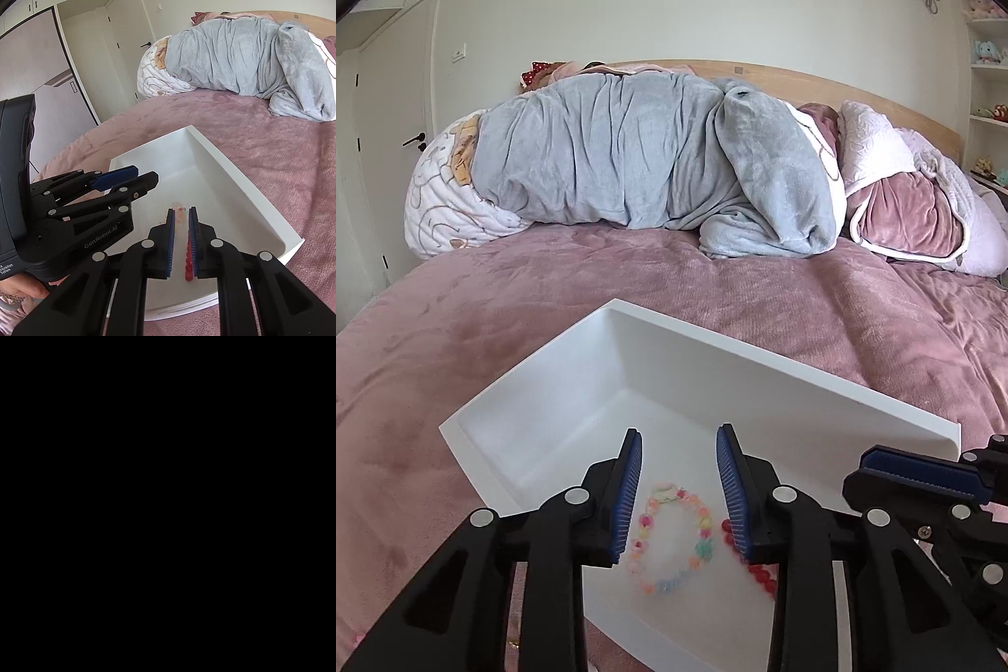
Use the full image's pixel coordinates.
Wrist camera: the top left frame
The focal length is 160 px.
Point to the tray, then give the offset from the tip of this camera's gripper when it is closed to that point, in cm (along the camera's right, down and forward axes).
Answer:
(246, 196), offset (6.5, -1.2, 1.3)

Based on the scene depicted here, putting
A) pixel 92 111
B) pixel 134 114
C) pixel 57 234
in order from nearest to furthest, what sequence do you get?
pixel 57 234, pixel 134 114, pixel 92 111

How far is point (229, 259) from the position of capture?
0.062m

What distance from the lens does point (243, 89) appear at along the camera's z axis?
1.957ft

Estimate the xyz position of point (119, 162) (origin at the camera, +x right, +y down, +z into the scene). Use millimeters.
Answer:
(-102, -13, 325)

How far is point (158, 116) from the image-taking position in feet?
2.100

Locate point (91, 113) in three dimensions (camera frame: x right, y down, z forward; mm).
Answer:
(-900, -641, 1628)

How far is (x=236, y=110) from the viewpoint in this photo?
20.96 inches

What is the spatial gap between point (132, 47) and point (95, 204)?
238.8cm

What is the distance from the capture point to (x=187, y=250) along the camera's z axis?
8.57 inches

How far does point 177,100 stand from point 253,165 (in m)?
0.569

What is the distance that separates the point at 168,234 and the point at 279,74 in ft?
1.991

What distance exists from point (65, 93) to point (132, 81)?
1.223 meters

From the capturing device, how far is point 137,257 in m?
0.067

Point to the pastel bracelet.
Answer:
(178, 208)

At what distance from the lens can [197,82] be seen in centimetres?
71.6

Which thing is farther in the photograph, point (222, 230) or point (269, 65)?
point (269, 65)

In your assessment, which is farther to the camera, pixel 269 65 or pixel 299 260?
pixel 269 65

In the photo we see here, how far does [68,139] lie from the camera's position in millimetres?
1543
